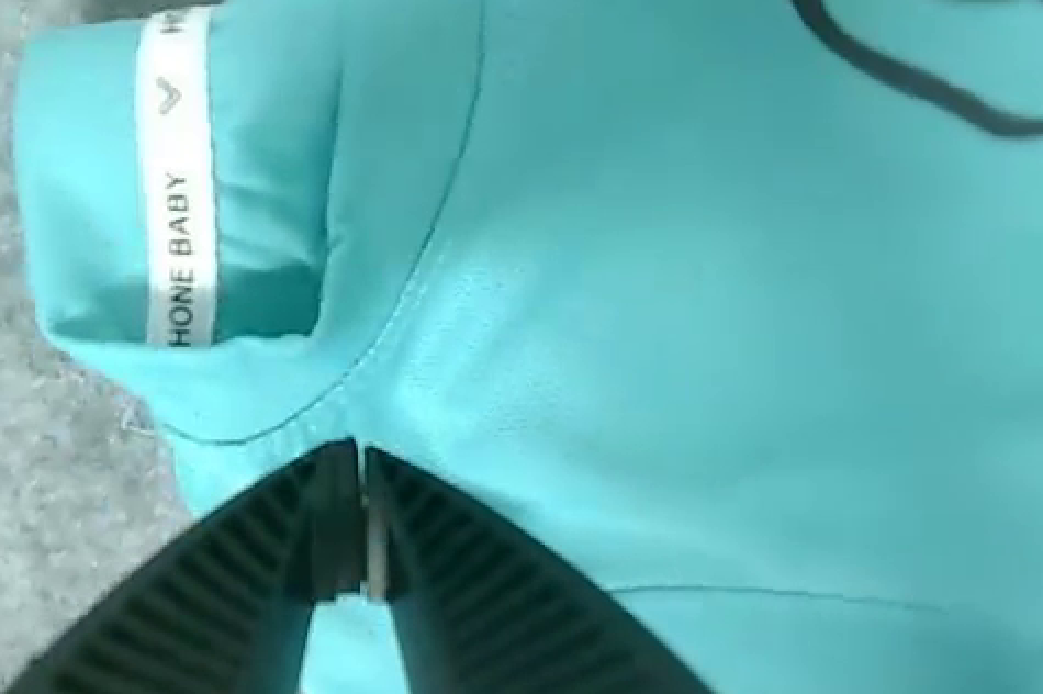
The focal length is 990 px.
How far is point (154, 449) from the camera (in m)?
0.18
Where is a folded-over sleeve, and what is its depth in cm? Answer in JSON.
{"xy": [161, 211], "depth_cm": 14.5}
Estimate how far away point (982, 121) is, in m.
0.15
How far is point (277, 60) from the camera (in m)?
0.14
